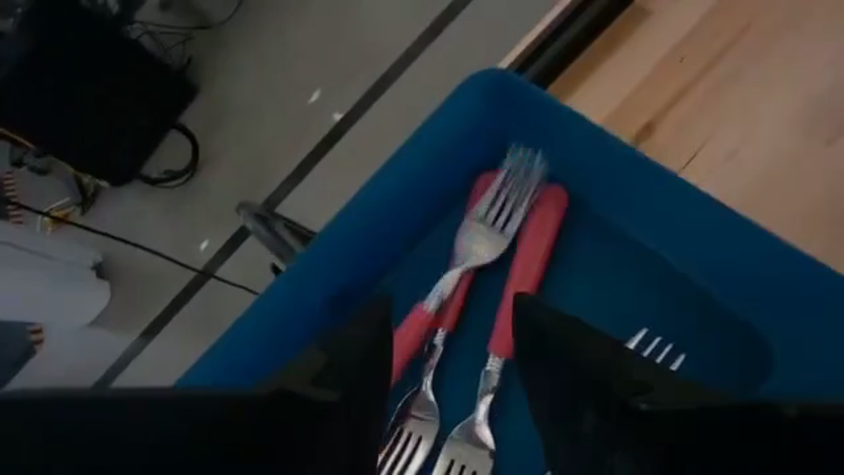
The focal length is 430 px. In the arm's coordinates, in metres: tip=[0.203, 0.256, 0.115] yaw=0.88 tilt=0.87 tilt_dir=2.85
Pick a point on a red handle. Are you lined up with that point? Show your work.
Red handle: at (541, 226)
Where the gripper would land, going straight down: (551, 374)
Offset right in the image ~ 0.006 m (measured parallel to the ground, though from here the point appears left of the landing spot)
Offset up in the image ~ 0.073 m
Image right, in the arm's axes = (cos(yaw), sin(yaw)) = (cos(0.88), sin(0.88)) = (0.637, 0.771)
Image up, in the arm's axes = (-sin(yaw), cos(yaw)) = (-0.771, 0.637)
Move = offset right * image right + offset up * image up = 0.006 * (0.637, 0.771) + 0.073 * (-0.771, 0.637) = (-0.052, 0.051) m
Goal = tip + move = (0.203, 0.256) + (-0.052, 0.051) = (0.151, 0.307) m
Length of the move = sqrt((-0.052)**2 + 0.051**2) = 0.073 m
Lined up (within 0.02 m)? 0.073 >= 0.02, so no
